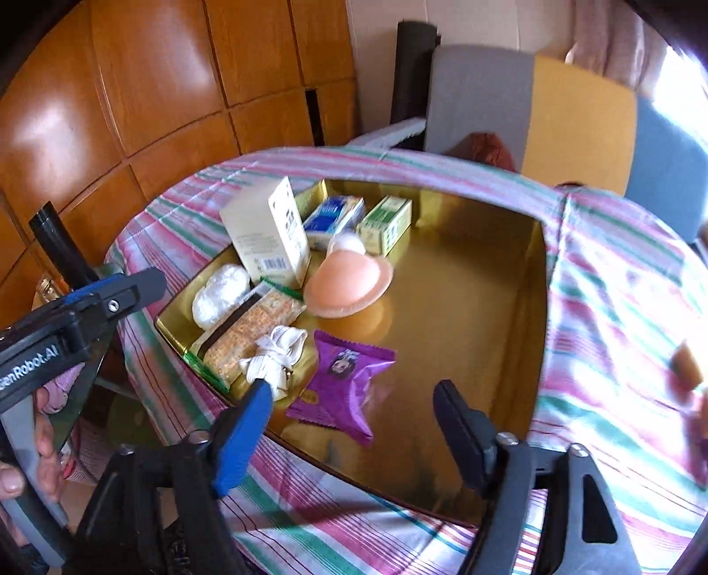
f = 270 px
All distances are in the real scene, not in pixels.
Determine the distance from point (358, 247) to point (150, 341). A rough figure will do.
Answer:
~0.25 m
depth check: point (339, 213) vs point (260, 292), which is farther
Answer:
point (339, 213)
Depth estimate for point (270, 204), please. A rough figure will do.
Answer:
~0.20 m
Depth estimate for point (451, 89), please. A rough figure will do.
Answer:
~0.69 m
How far from the camera would you say point (221, 293) is? A rough figure will do.
Answer:
~0.23 m
